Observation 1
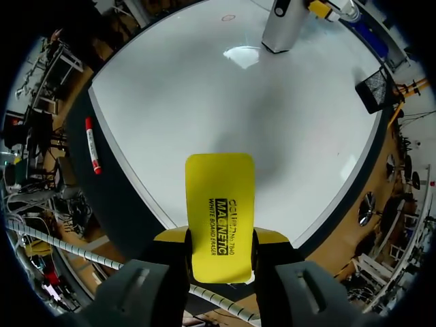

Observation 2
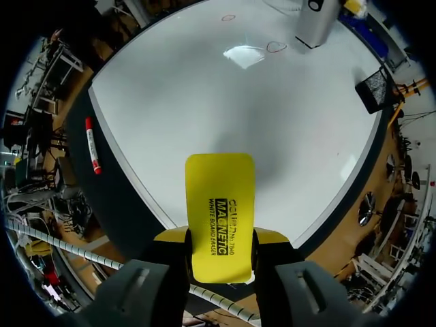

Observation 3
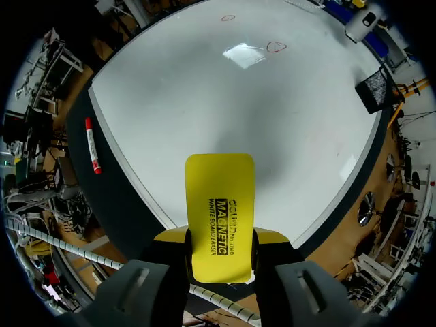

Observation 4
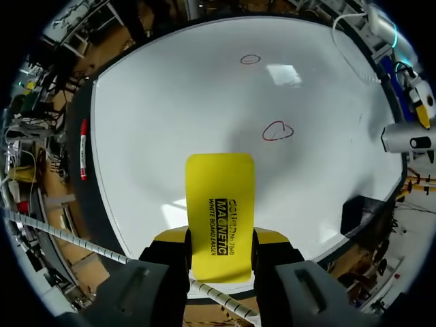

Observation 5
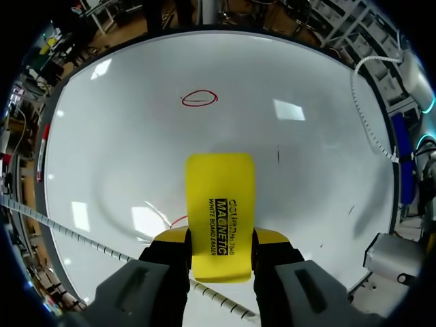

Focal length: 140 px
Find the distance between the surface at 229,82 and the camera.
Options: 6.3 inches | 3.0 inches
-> 6.3 inches
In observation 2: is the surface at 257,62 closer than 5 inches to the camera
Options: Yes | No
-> No
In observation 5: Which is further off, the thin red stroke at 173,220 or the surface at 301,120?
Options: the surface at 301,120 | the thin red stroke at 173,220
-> the surface at 301,120
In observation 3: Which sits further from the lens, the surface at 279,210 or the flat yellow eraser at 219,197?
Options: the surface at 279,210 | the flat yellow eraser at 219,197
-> the surface at 279,210
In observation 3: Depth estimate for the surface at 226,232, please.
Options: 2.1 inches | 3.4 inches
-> 3.4 inches
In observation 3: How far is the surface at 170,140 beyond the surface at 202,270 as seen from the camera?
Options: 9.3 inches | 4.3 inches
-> 4.3 inches
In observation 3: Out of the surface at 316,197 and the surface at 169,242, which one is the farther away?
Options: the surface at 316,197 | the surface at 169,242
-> the surface at 316,197
